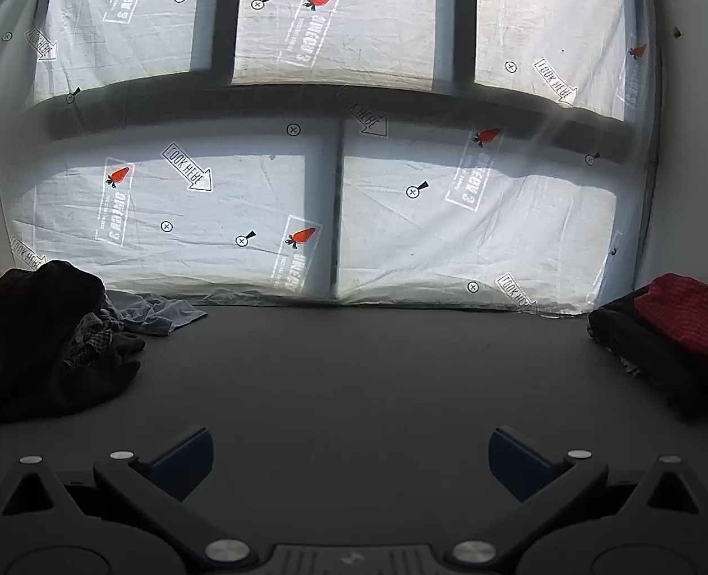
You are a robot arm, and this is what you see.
Tell me the distance from the camera to the dark table near (352, 371). No need to be exact. Answer in a sentence. Write "none" for anything that's not in the picture.
The z-distance from the camera to the dark table near (352, 371) is 29 inches.
At which pixel can you see a red checked garment, and how far away, in inches? Write "none" for anything that's not in the picture.
(693, 315), 26 inches
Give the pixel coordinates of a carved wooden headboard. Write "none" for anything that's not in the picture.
none
Find the light blue garment and give the pixel. Write "none" for anything that's not in the picture.
(160, 312)
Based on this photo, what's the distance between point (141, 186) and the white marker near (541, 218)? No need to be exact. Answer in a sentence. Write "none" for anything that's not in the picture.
none
